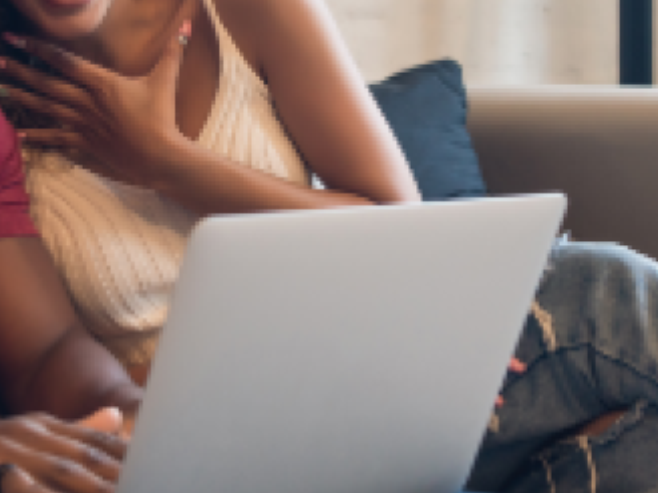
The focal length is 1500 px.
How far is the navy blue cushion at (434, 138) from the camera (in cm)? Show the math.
Edge pixels: (413, 67), (440, 200)
Physical size ≈ 17.5 cm
Apparent size = √((440 - 413)² + (200 - 67)²) = 136 px
Depth = focal length · physical size / apparent size = 1500 · 17.5 / 136 = 193.0 cm
